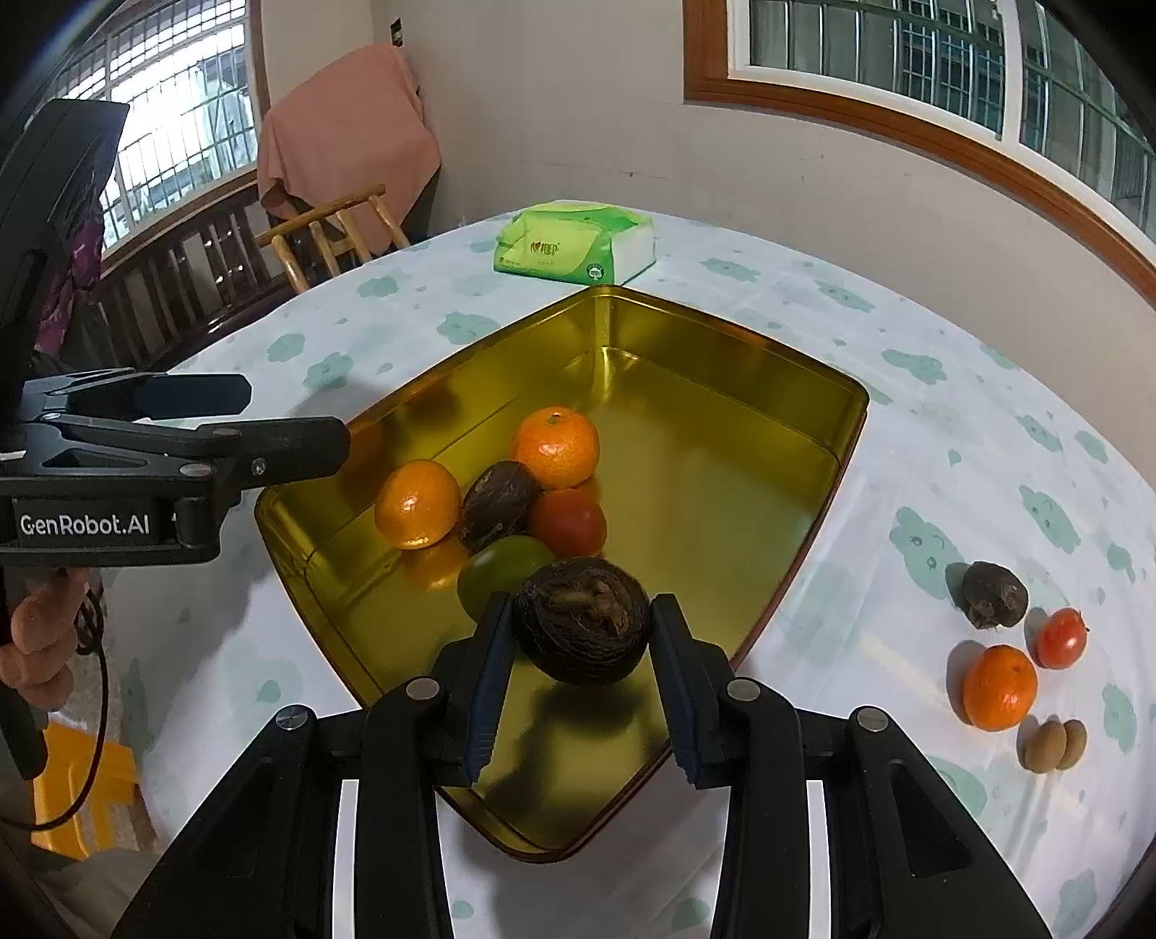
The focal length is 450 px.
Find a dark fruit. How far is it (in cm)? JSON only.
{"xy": [579, 614], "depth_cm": 10.8}
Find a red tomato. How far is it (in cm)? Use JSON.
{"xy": [568, 519], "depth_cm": 16.6}
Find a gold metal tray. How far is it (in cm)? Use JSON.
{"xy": [728, 435], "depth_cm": 23.2}
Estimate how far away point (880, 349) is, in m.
0.30
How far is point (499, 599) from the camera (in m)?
0.11
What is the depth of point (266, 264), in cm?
189.1
